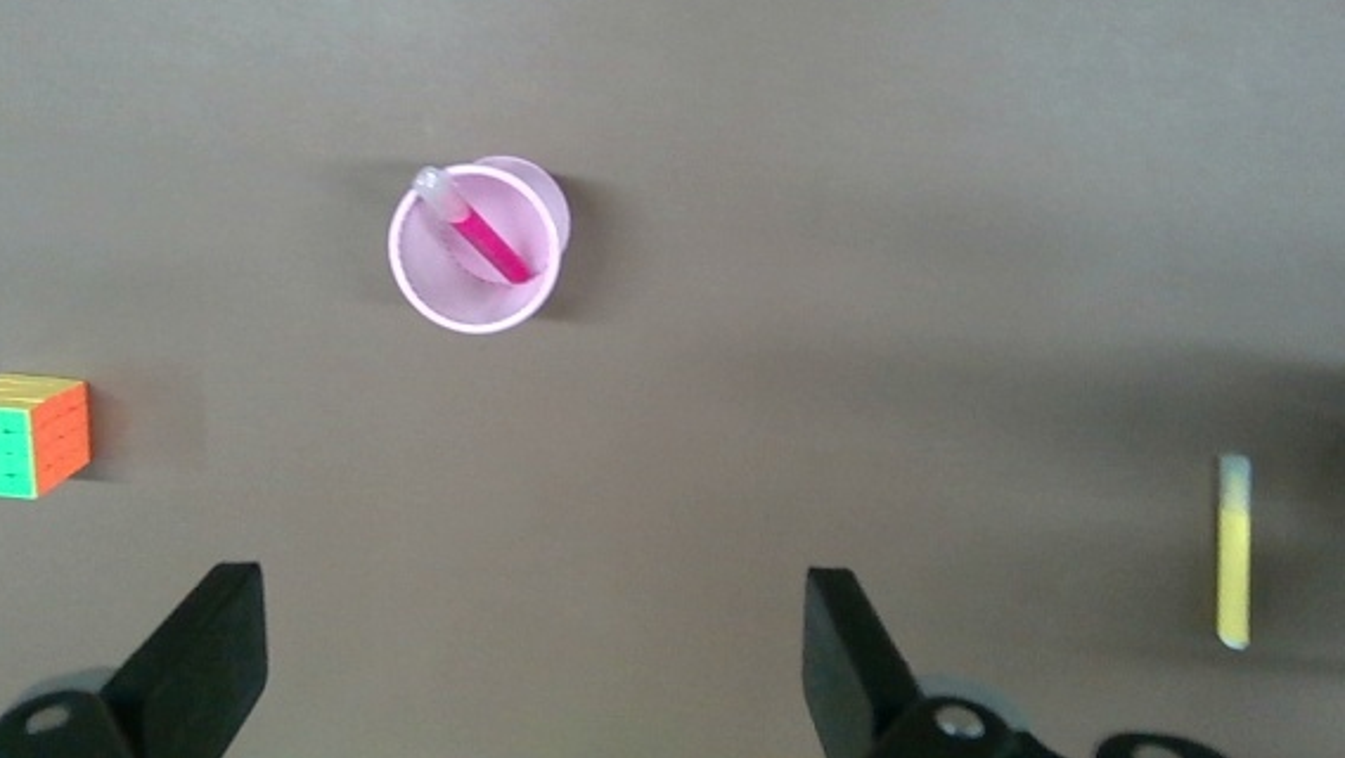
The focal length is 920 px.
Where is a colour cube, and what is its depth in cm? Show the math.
Position in the image: (13, 439)
Edge pixels: (14, 375), (14, 498)
Apparent span = 498 - 375 = 123 px
Actual span ~ 8.2 cm
Distance from the camera = focal length * actual span / apparent span = 920 * 8.2 / 123 = 61.3 cm
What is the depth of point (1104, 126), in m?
0.542
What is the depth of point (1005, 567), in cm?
60.2
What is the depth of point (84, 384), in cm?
62.0
